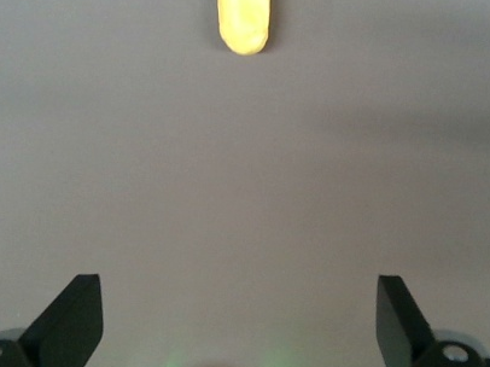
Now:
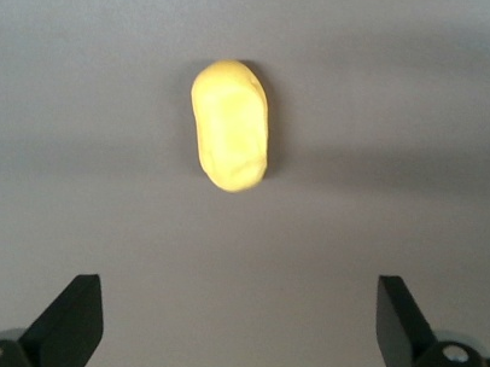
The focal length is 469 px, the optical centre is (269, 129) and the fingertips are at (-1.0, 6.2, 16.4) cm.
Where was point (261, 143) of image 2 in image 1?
[265, 18]
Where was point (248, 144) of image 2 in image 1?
[256, 18]
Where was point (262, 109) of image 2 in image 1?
out of view
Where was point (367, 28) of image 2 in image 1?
out of view
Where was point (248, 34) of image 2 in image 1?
out of view
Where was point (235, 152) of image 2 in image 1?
[246, 24]
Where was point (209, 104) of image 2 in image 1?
out of view
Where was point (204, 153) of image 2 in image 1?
[223, 24]
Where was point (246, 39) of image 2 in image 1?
out of view
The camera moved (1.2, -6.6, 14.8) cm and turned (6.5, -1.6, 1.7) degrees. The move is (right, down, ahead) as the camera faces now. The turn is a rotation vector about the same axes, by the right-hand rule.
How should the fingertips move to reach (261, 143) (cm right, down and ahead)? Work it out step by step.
Match in image 1: (265, 18)
Lens distortion: small
Corrected for the turn = (265, 18) rotated by (-6.5, 1.6, -1.7) degrees = (276, 73)
Parallax in y = 73 - 143 = -70 px
Pixels from centre = 73 - 129 = -56 px
Depth = (focal length * move down - pixels from centre * move ahead) / parallax = (469 * (-6.6) - (-56) * 14.8) / (-70) = (-3095.4 - (-828.8)) / (-70) = -2266.6 / (-70) = 32.4 cm
Right of the camera = (x - centre x) * depth / focal length = (261 - 269) * 32.4 / 469 = -0.6 cm
Down from the camera = (y - centre y) * depth / focal length = (143 - 129) * 32.4 / 469 = 1.0 cm
From the fingertips = (right, down, depth) - fingertips = (-0.6, 1.0, 32.4) - (-1.0, 6.2, 16.4) = (0.4, -5.2, 16.0) cm
If I closed now, would that point be between the fingertips? no
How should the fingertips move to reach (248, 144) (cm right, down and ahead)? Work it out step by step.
Match in image 1: (256, 18)
Lens distortion: small
Corrected for the turn = (256, 18) rotated by (-6.5, 1.6, -1.7) degrees = (267, 73)
Parallax in y = 73 - 144 = -71 px
Pixels from centre = 73 - 129 = -56 px
Depth = (focal length * move down - pixels from centre * move ahead) / parallax = (469 * (-6.6) - (-56) * 14.8) / (-71) = (-3095.4 - (-828.8)) / (-71) = -2266.6 / (-71) = 31.9 cm
Right of the camera = (x - centre x) * depth / focal length = (248 - 269) * 31.9 / 469 = -1.4 cm
Down from the camera = (y - centre y) * depth / focal length = (144 - 129) * 31.9 / 469 = 1.0 cm
From the fingertips = (right, down, depth) - fingertips = (-1.4, 1.0, 31.9) - (-1.0, 6.2, 16.4) = (-0.4, -5.2, 15.5) cm
If I closed now, would that point be between the fingertips? no
